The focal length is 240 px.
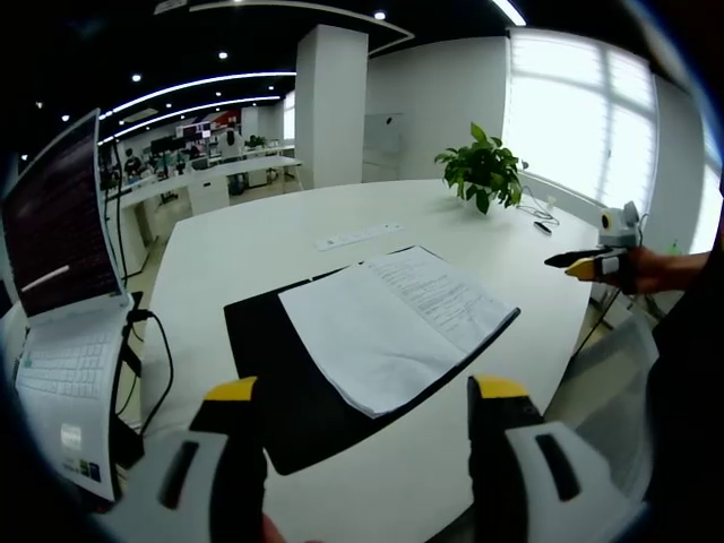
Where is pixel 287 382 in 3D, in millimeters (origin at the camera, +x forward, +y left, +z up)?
(283, 103, -149)

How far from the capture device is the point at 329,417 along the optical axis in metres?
0.246

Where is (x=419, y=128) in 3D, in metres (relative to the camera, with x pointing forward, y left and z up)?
(2.734, -0.725, 1.922)

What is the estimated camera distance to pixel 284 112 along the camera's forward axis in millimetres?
5889

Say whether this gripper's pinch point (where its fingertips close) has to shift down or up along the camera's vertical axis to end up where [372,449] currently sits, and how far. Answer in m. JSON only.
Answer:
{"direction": "down", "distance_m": 0.142}

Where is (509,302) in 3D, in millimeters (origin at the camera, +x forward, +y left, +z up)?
(432, -303, -65)

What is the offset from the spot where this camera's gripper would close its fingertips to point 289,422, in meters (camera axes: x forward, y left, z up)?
(0.119, 0.095, -0.123)

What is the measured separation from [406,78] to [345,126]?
1.249m

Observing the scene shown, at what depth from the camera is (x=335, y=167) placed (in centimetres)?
286.3

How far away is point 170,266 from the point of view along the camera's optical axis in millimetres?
505

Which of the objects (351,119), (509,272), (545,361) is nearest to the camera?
(545,361)

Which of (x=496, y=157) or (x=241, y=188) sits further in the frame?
(x=241, y=188)

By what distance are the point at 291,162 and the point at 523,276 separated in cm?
241.7

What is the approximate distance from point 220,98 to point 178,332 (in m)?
7.337

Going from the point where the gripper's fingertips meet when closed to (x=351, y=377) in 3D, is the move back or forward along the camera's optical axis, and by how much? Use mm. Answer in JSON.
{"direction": "forward", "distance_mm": 180}

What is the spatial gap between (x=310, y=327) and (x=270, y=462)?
22.1 cm

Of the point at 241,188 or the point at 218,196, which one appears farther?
the point at 241,188

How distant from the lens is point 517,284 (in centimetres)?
49.5

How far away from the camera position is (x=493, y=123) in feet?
6.412

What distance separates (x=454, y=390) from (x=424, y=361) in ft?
0.201

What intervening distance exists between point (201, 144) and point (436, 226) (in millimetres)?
5057

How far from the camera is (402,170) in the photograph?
127.49 inches

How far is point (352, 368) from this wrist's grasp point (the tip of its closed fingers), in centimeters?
20.7

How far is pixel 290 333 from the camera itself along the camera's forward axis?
358 millimetres

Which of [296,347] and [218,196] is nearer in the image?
[296,347]

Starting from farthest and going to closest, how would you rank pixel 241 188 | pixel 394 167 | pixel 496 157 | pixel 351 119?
pixel 241 188, pixel 394 167, pixel 351 119, pixel 496 157

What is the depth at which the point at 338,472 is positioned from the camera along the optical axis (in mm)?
188
